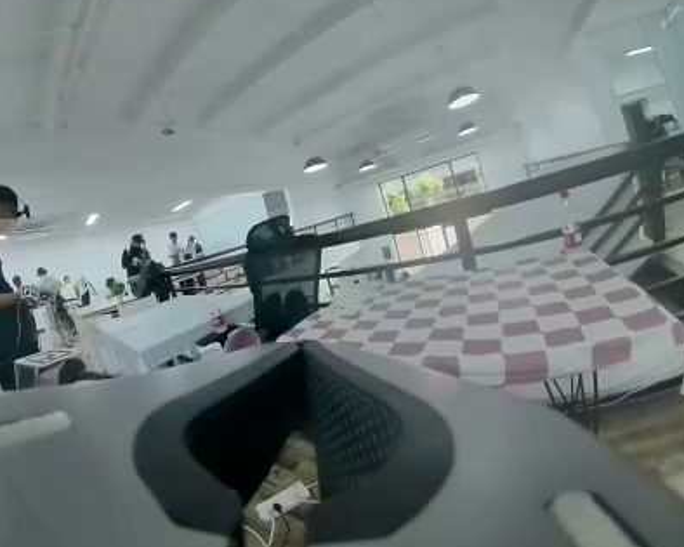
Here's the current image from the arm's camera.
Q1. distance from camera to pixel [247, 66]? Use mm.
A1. Pixel [247, 66] sits about 3115 millimetres away.

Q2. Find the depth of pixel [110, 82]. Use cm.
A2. Maybe 211.1 centimetres.

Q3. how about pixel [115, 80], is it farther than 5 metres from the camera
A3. No.

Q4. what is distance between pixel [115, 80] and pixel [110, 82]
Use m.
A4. ~0.079 metres

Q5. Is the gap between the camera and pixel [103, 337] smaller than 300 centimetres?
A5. Yes.

